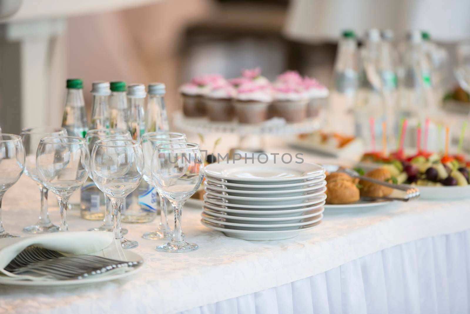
Q1. How far off is the white plate at pixel (266,212) from the wine glass at pixel (177,184)?
Options: 10.3 cm | 24.4 cm | 15.9 cm
A1. 15.9 cm

Q2. Give the 3D distance separating the fork at pixel (63,264) and the empty wine glass at pixel (117,175).
Options: 8.1 cm | 27.7 cm | 15.0 cm | 4.4 cm
A2. 15.0 cm

Q3. How far is the empty wine glass at pixel (117,175) from me, looking through this camera?
Options: 208.5 cm | 112.1 cm
A3. 112.1 cm

Q4. How much distance separates the camera from the fork at pixel (63,264)?
Options: 64.9 cm | 169.6 cm | 104.9 cm | 274.2 cm
A4. 104.9 cm

Q5. The white plate at pixel (266,212) closer than 230 cm to the lens?
Options: No | Yes
A5. Yes

